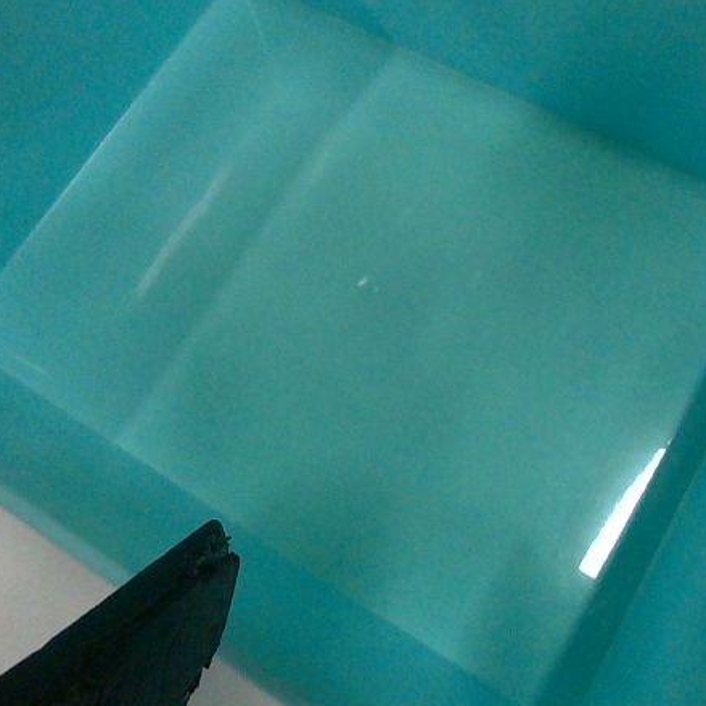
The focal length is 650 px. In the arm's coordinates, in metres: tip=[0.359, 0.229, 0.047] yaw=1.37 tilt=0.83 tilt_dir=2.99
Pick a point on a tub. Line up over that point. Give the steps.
Tub: pixel (518, 312)
Spot straight below the gripper: (491, 576)
Error right in the image ≈ 0.012 m
Error up in the image ≈ 0.101 m
Image right, in the arm's axes = (cos(yaw), sin(yaw)) = (cos(1.37), sin(1.37)) = (0.199, 0.980)
Image up, in the arm's axes = (-sin(yaw), cos(yaw)) = (-0.980, 0.199)
Move = error right × image right + error up × image up = 0.012 × (0.199, 0.980) + 0.101 × (-0.980, 0.199) = (-0.097, 0.032) m
Target = tip + move = (0.359, 0.229) + (-0.097, 0.032) = (0.262, 0.261) m
Length of the move = √((-0.097)² + 0.032²) = 0.102 m
Lined up before moving (within 0.02 m)? 0.102 ≥ 0.02, so no
